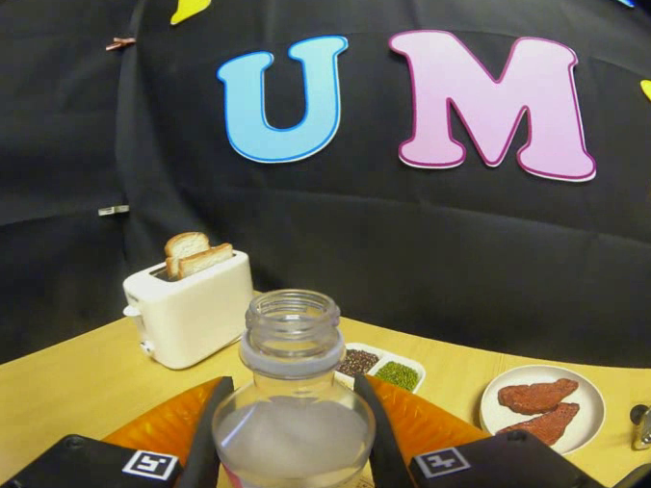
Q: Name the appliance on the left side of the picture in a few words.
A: A white toaster
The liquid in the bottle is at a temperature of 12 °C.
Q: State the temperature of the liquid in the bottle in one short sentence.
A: The liquid in the bottle is at 12 °C.
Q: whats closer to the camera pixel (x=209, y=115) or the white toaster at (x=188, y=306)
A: white toaster at (x=188, y=306)
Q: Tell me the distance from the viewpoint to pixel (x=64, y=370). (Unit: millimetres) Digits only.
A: 377
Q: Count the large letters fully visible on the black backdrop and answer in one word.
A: Two
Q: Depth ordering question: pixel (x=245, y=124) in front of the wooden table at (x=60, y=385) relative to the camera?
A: no
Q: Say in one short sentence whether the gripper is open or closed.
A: The gripper is partly closed, with its fingers around a bottle.
